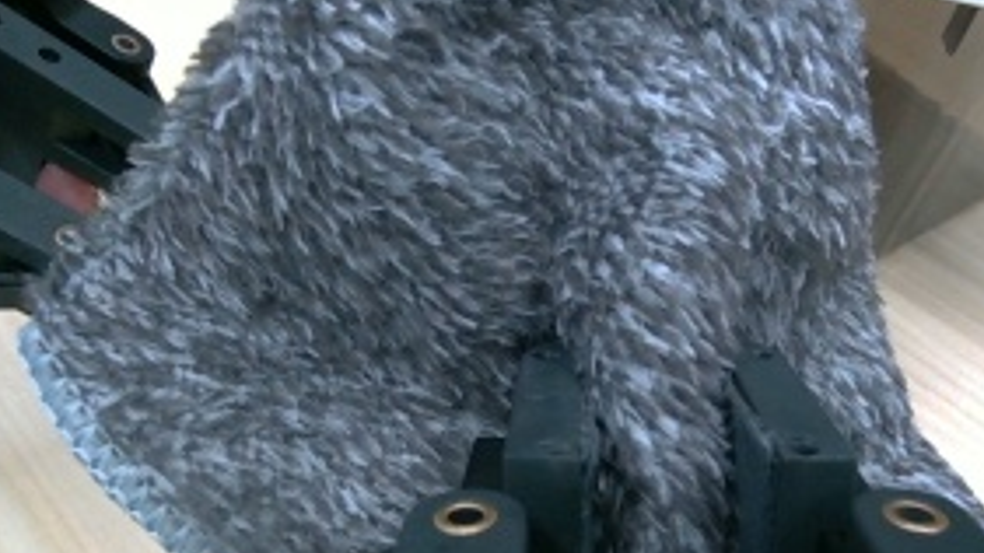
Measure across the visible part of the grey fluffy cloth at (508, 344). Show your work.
Physical span ≈ 11.7 cm
Edges: (26, 344), (887, 344)
Span in the image = 887 - 26 = 861 px
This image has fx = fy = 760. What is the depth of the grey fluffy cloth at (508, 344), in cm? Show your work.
Distance from the camera = focal length · physical span / span in the image = 760 · 11.7 / 861 = 10.3 cm
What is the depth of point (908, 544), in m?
0.066
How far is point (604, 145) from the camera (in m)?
0.094
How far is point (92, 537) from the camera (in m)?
0.215
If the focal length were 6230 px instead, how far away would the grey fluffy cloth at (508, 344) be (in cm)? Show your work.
Distance from the camera = focal length · physical span / span in the image = 6230 · 11.7 / 861 = 84.7 cm
